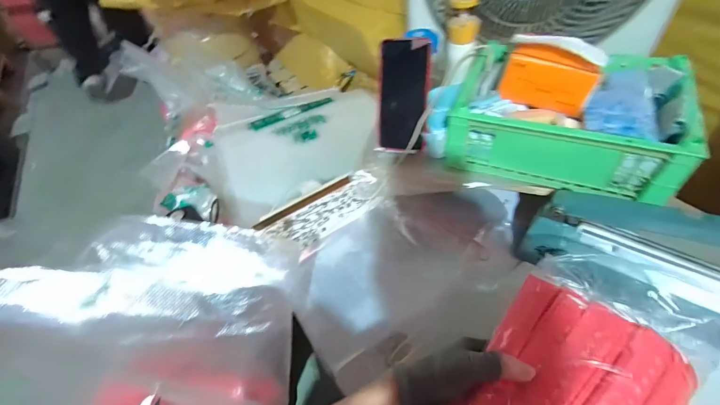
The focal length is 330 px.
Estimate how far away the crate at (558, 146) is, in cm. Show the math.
Edges: (447, 120), (707, 138)
Real size across the line of sight ≈ 38.8 cm
Size in pixels = √((707 - 447)² + (138 - 120)²) = 261 px
Distance = focal length × real size / size in pixels = 330 × 38.8 / 261 = 49.1 cm
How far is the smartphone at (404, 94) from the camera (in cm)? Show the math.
Edges: (406, 39), (403, 150)
Real size across the line of sight ≈ 16.6 cm
Size in pixels = √((406 - 403)² + (150 - 39)²) = 111 px
Distance = focal length × real size / size in pixels = 330 × 16.6 / 111 = 49.4 cm
